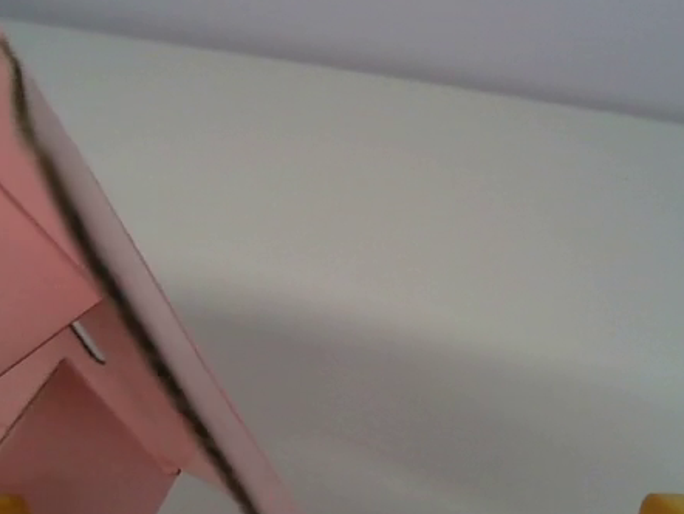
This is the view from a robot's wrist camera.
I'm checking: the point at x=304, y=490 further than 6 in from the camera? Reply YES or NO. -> YES
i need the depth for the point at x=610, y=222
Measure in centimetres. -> approx. 41.5 cm
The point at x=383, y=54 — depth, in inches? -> approx. 23.8 in
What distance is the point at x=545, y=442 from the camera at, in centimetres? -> approx. 28.8 cm
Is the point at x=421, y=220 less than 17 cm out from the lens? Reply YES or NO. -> NO
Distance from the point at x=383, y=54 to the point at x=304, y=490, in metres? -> approx. 0.455 m
